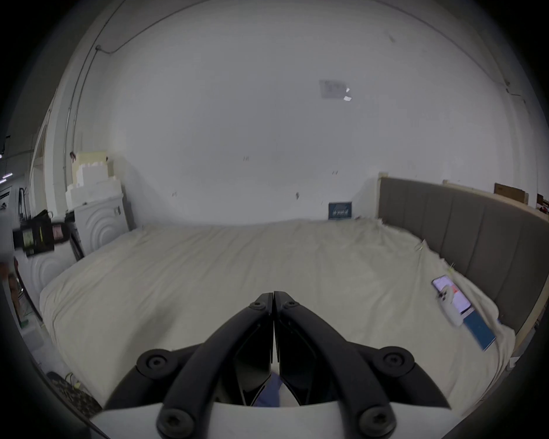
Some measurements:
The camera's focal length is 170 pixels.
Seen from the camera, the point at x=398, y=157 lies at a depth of 99.6 centimeters.
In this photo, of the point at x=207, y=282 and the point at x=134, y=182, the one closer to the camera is the point at x=207, y=282.
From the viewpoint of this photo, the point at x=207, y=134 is 106.6 centimeters away.
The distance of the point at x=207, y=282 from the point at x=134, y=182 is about 143.6 centimeters.
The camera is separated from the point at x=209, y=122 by 104.0 centimeters.
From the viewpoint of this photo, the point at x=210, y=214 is 123.3 centimeters away.
